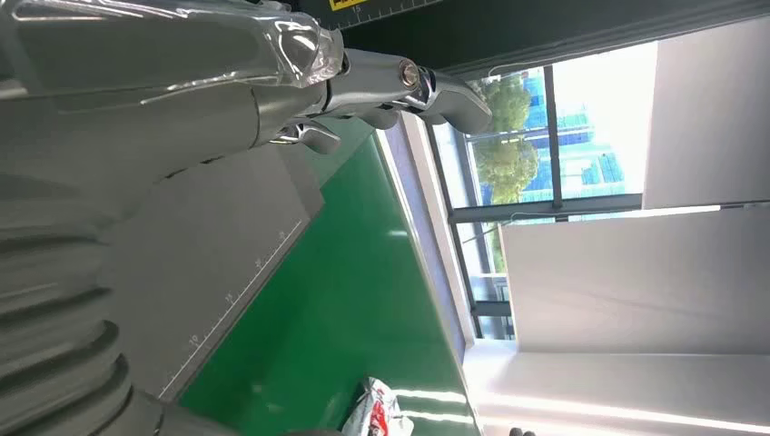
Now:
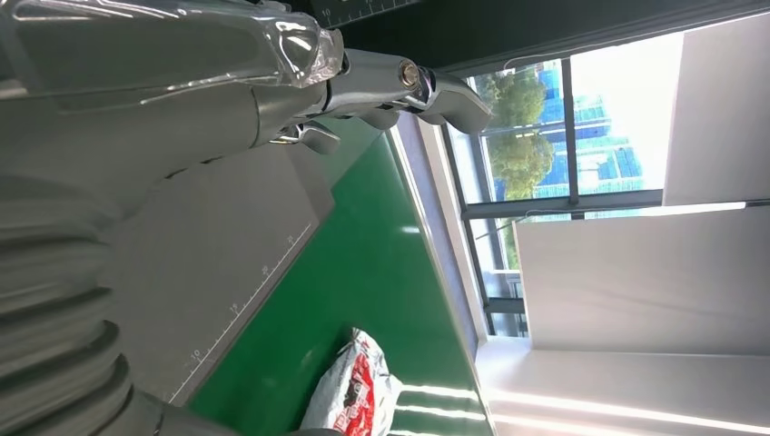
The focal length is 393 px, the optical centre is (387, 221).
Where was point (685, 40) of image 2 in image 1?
[659, 48]
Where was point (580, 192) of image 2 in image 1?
[564, 196]
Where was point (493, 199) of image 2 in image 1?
[480, 203]
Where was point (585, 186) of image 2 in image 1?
[569, 191]
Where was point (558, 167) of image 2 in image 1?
[543, 173]
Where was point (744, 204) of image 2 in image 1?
[718, 207]
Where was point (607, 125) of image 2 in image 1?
[590, 132]
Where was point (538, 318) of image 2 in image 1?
[526, 320]
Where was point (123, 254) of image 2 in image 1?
[126, 245]
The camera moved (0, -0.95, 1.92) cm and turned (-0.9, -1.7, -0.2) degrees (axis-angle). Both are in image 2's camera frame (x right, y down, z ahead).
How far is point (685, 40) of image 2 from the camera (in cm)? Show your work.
Match in image 1: (659, 48)
Lens distortion: small
Corrected for the turn = (659, 48) rotated by (0.9, 1.7, 0.2) degrees = (679, 38)
Disparity in x = 679 - 685 = -6 px, too small to triangulate
Depth ≈ 180.5 cm
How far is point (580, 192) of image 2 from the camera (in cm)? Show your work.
Match in image 1: (564, 196)
Lens distortion: small
Corrected for the turn = (564, 196) rotated by (0.9, 1.7, 0.2) degrees = (579, 190)
Disparity in y = 190 - 192 = -2 px, too small to triangulate
Depth ≈ 268.8 cm
